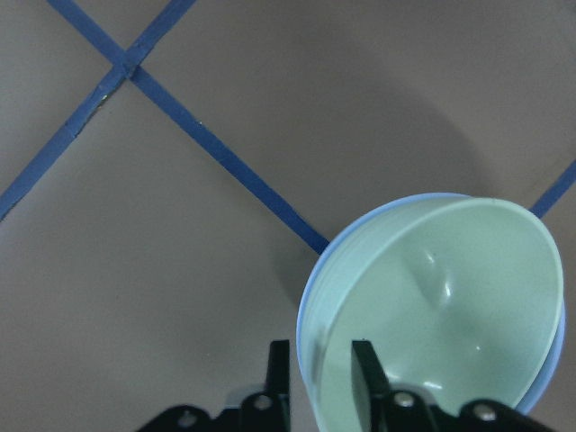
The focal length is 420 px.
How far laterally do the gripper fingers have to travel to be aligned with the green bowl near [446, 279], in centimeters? Should be 7.5 centimeters to the right.
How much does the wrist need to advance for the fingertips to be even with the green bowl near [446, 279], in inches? 3.0 inches more.
